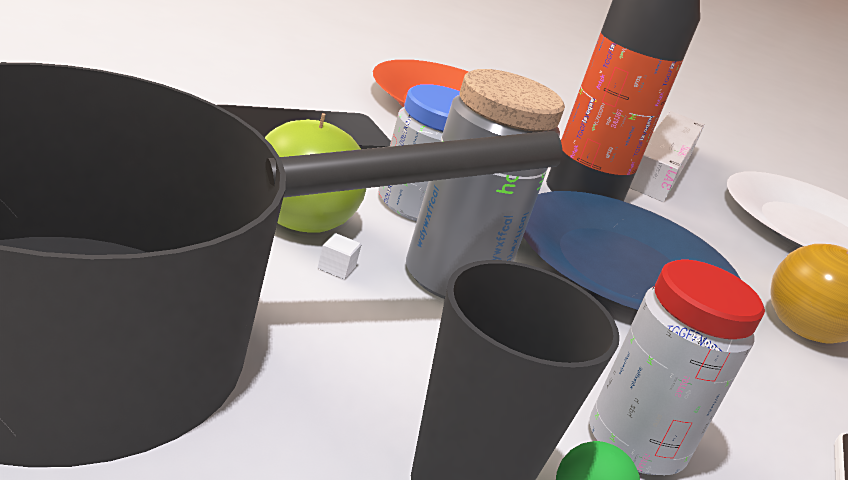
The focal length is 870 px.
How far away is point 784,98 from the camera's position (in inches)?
55.06

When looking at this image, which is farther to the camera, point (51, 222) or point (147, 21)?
point (147, 21)

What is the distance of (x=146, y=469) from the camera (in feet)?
1.327

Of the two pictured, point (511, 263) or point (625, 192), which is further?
point (625, 192)

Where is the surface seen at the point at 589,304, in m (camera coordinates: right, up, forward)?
(0.080, -0.031, 0.419)

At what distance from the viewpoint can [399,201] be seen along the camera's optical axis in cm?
68.3

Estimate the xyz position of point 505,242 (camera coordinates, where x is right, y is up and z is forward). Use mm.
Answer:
(54, -2, 580)

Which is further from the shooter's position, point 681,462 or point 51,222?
point 51,222

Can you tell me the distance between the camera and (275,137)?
0.599 m

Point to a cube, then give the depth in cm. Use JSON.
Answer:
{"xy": [339, 256], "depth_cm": 58.3}

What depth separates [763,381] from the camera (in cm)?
61.9

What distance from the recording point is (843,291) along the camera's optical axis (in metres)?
0.647

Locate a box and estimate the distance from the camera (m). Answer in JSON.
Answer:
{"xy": [666, 155], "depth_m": 0.874}

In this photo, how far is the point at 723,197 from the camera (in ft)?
3.035

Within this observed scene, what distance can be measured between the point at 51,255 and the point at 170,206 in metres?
0.201

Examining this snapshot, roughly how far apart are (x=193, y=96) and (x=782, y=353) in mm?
469

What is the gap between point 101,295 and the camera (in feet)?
1.148

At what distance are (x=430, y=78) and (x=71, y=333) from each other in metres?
0.676

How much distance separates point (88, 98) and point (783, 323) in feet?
1.800
